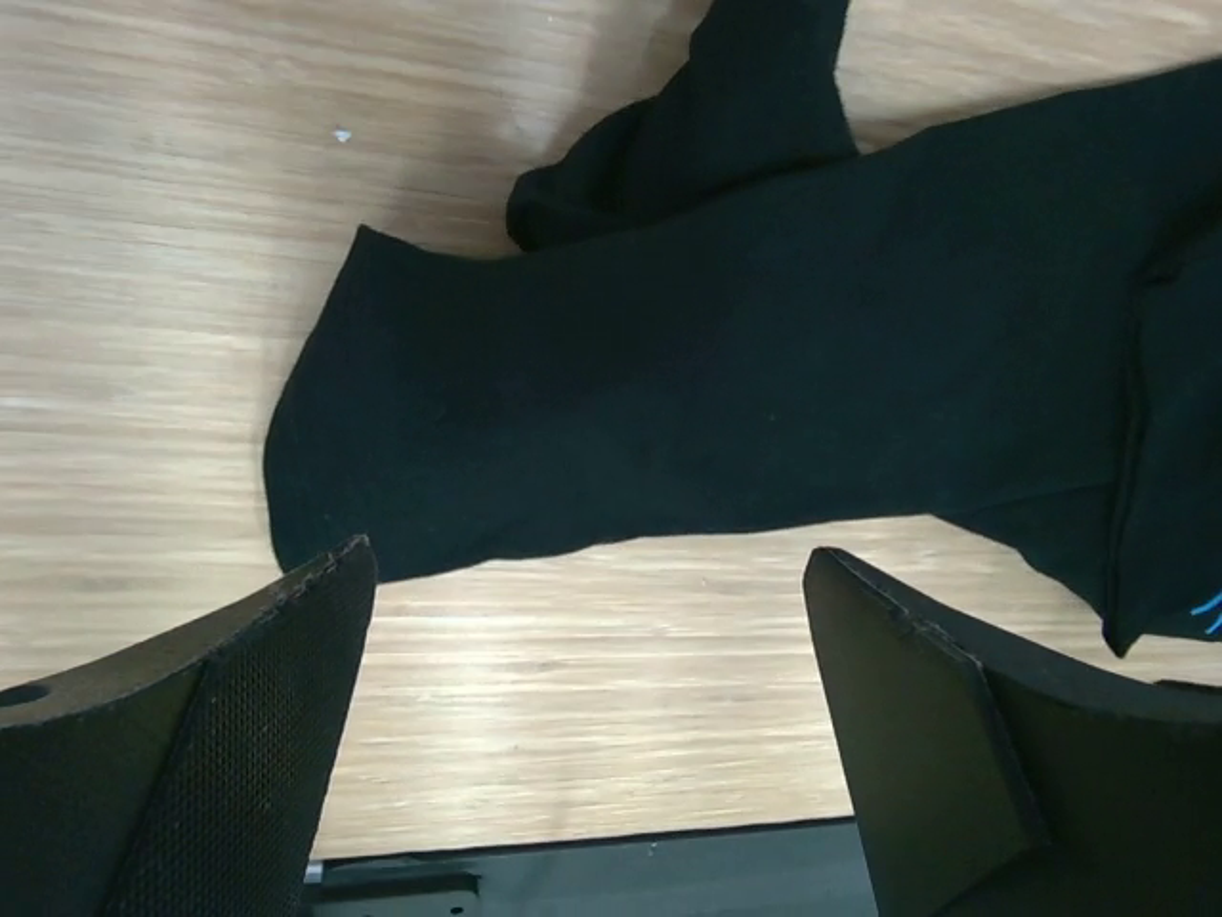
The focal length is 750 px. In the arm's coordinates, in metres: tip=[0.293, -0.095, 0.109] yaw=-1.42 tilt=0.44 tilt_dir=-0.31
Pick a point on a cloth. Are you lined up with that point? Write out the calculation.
Cloth: at (764, 344)
Going straight down, the gripper lands at: (540, 397)
Offset right in the image ≈ 0.070 m
Offset up in the image ≈ 0.011 m
Image right, in the arm's axes = (cos(yaw), sin(yaw)) = (cos(-1.42), sin(-1.42)) = (0.150, -0.989)
Image up, in the arm's axes = (-sin(yaw), cos(yaw)) = (0.989, 0.150)
Move = offset right * image right + offset up * image up = 0.070 * (0.150, -0.989) + 0.011 * (0.989, 0.150) = (0.021, -0.068) m
New position = tip + move = (0.293, -0.095) + (0.021, -0.068) = (0.314, -0.163) m
Distance to move = sqrt(0.021^2 + (-0.068)^2) = 0.071 m
Lined up (within 0.02 m)? 0.071 >= 0.02, so no
